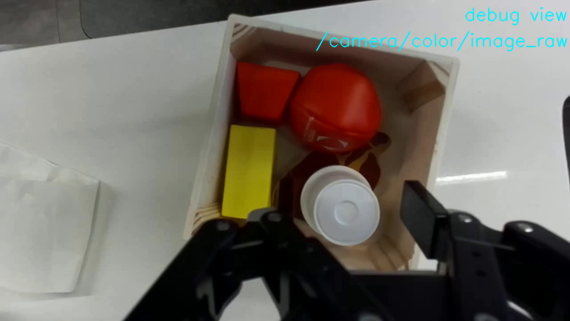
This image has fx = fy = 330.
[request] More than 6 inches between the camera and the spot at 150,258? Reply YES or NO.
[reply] YES
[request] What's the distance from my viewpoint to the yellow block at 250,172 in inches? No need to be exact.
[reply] 8 inches
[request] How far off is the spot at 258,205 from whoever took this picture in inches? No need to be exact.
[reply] 8 inches
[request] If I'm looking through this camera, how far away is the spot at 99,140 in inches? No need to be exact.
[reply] 10 inches
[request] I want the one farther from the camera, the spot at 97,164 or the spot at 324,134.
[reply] the spot at 97,164
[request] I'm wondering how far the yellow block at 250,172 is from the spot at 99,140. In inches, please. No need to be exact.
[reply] 5 inches
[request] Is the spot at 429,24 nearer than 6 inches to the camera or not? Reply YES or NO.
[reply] NO
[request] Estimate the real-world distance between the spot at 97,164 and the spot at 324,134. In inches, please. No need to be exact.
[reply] 7 inches
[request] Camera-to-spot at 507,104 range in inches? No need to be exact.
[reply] 9 inches
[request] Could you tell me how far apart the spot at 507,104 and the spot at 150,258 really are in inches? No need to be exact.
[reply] 11 inches
